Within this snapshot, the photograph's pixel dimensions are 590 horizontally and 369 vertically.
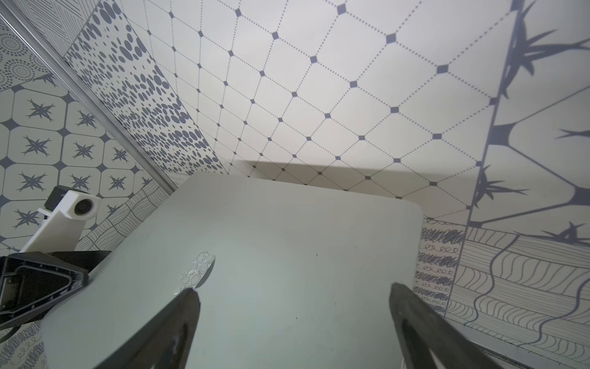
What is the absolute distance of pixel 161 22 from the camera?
10.43 inches

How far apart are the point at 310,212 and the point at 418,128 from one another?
12.8 centimetres

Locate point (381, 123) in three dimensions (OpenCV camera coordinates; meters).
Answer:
(0.089, -0.053, 0.205)

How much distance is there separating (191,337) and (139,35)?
15.04 inches

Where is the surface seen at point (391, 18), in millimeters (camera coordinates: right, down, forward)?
(72, -109, 149)

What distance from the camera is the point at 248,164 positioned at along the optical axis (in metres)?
0.39

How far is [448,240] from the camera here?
0.26 m

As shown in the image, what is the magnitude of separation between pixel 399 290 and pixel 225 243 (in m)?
0.19

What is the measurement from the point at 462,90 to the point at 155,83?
43.9cm

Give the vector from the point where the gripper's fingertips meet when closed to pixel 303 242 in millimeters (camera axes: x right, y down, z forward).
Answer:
(10, 6, 109)

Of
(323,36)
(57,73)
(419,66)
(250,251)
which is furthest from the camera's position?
(57,73)

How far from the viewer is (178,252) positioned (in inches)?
10.00

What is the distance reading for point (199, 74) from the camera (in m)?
0.29

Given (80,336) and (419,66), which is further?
(80,336)

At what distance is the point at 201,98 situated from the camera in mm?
327

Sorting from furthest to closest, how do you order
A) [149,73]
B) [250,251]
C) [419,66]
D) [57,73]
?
[57,73]
[149,73]
[250,251]
[419,66]

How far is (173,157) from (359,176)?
514 millimetres

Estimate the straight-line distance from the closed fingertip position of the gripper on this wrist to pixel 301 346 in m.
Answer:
0.08

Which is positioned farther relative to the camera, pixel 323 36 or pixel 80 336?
pixel 80 336

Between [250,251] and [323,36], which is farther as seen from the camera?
[250,251]

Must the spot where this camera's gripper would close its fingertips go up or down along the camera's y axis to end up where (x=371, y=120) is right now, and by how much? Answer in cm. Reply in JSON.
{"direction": "up", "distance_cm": 10.7}

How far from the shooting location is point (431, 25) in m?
0.14

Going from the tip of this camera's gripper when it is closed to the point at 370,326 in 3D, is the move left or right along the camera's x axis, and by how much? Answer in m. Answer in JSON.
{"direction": "right", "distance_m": 0.053}

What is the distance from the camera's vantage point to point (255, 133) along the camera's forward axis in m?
0.32

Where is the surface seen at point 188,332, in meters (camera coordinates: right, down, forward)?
(-0.044, 0.061, 0.088)

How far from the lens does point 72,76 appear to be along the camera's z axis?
515 millimetres

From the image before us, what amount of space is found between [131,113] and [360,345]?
63.1 cm
